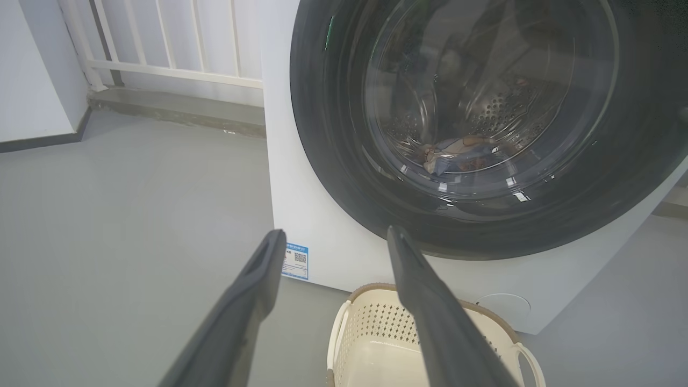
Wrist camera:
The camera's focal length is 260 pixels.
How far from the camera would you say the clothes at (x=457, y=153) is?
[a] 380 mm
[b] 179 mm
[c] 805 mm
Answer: [a] 380 mm
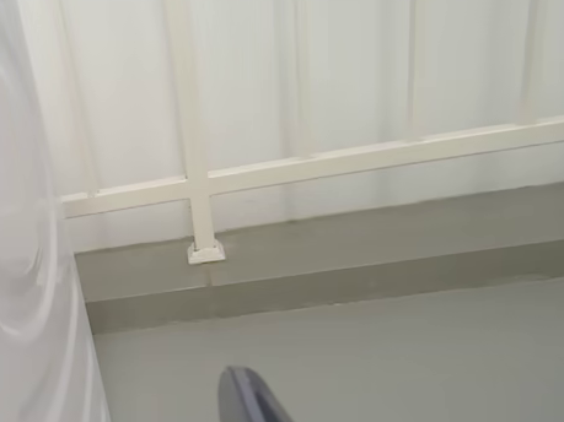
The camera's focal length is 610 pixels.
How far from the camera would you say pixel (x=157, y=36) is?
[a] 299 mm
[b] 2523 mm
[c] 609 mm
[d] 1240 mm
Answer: [d] 1240 mm
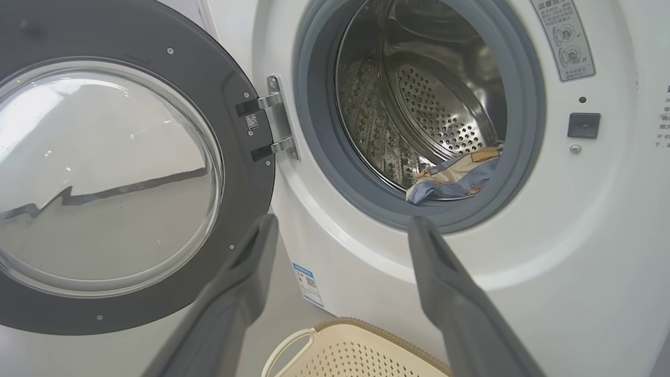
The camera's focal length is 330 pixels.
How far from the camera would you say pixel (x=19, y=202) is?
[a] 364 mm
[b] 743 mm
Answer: [a] 364 mm
